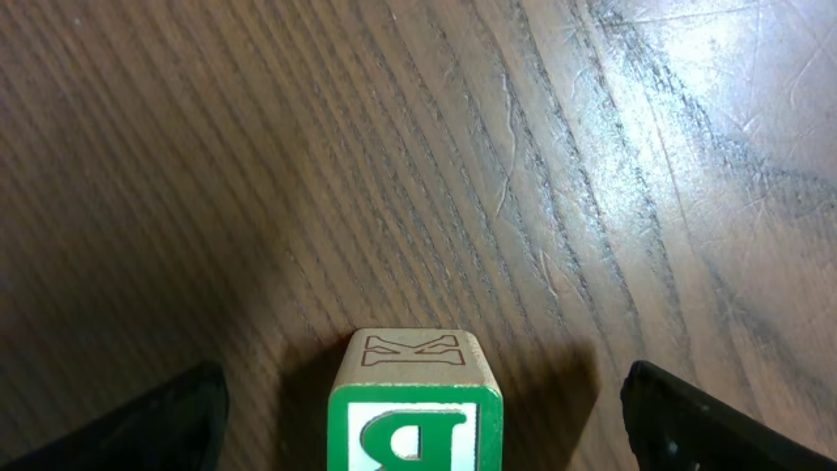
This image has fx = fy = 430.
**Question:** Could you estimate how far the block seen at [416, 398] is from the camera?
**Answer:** 2.8 inches

